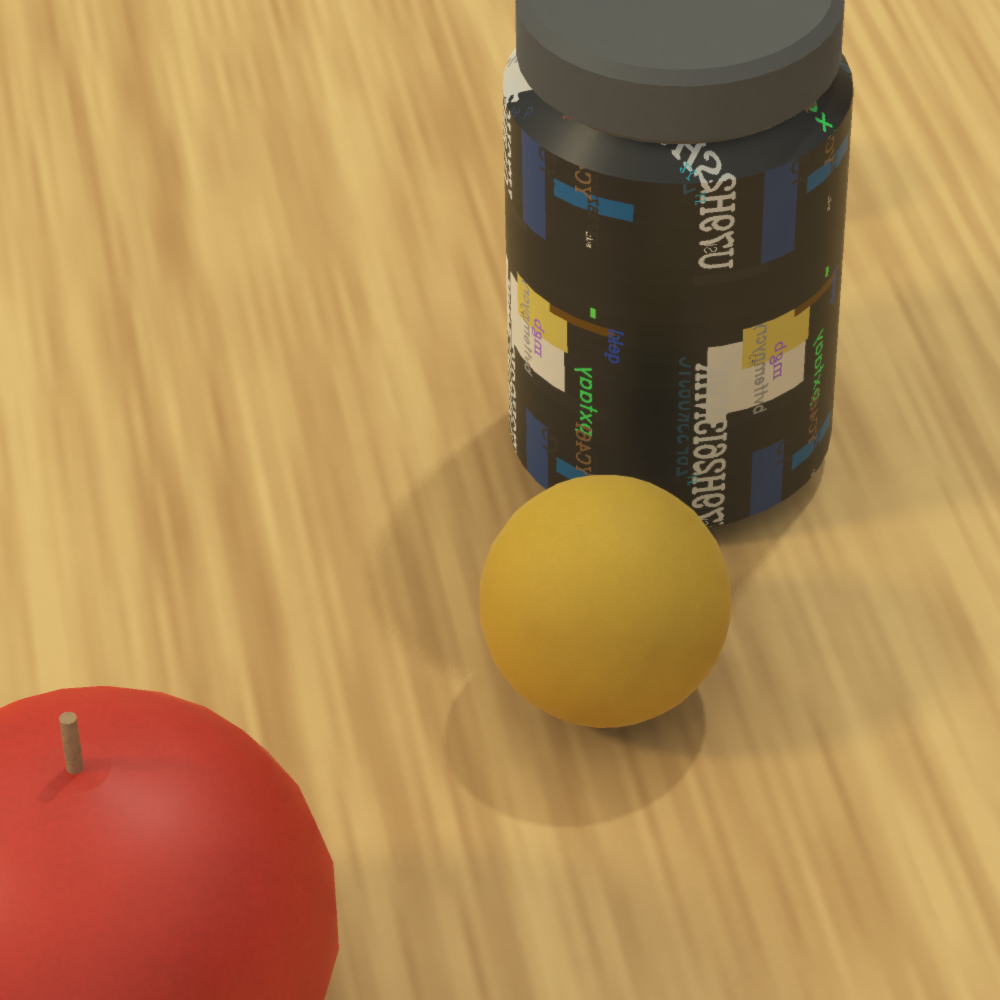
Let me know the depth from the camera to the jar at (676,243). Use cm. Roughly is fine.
I'd say 56 cm.
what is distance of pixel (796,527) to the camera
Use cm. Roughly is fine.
The camera is 61 cm from pixel (796,527).
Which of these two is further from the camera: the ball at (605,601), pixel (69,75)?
Pixel (69,75), it's more distant.
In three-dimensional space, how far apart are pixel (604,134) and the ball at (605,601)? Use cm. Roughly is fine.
roughly 8 cm
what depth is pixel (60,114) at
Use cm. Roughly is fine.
Roughly 72 cm.
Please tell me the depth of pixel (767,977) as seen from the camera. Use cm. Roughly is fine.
53 cm.
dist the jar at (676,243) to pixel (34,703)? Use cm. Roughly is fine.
Roughly 14 cm.
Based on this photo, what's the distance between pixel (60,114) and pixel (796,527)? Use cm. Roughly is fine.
21 cm
